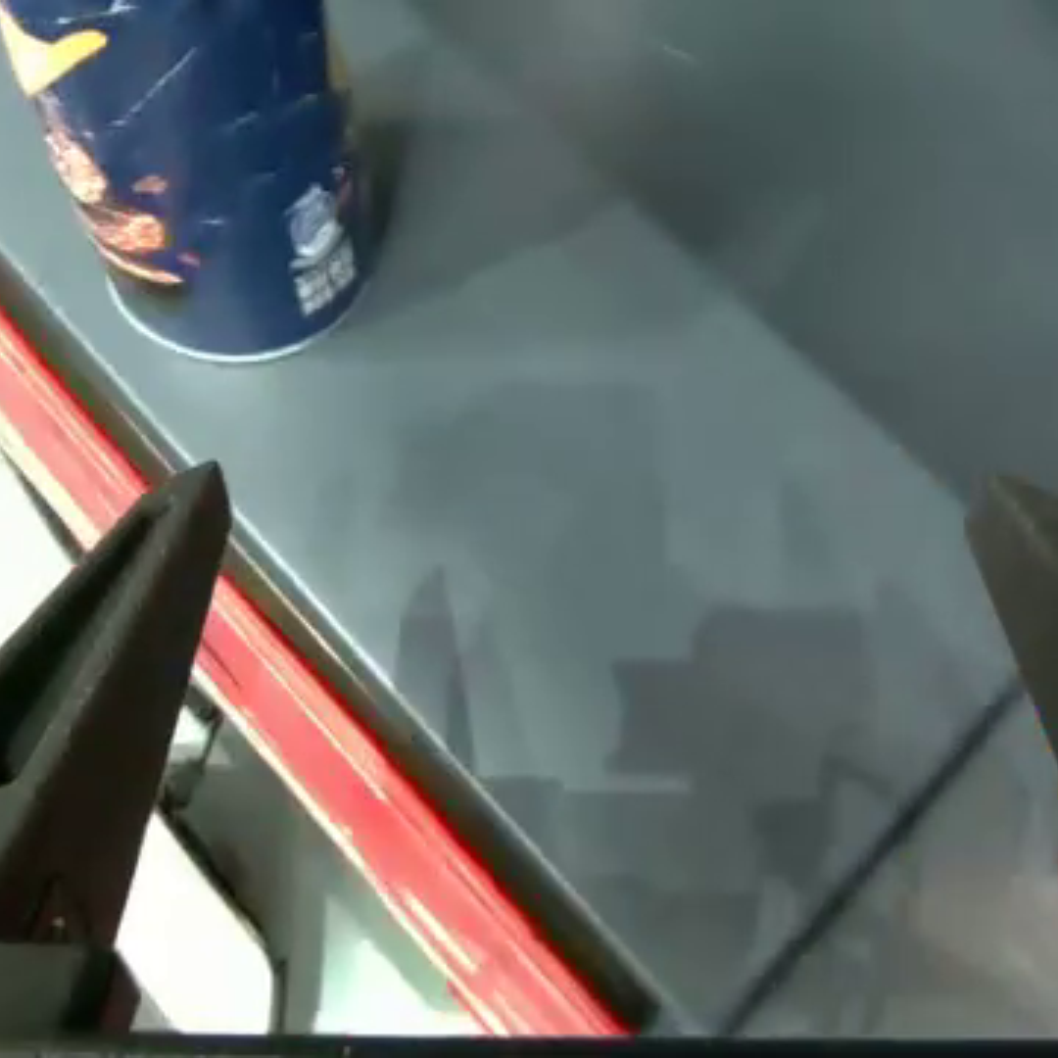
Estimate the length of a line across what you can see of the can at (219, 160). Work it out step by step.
Actual size: about 5.7 cm
Edges: (68, 193), (346, 134)
Apparent size = sqrt((346 - 68)^2 + (193 - 134)^2) = 284 px
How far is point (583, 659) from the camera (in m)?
0.221
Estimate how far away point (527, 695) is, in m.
0.217
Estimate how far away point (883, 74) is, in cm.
30.0
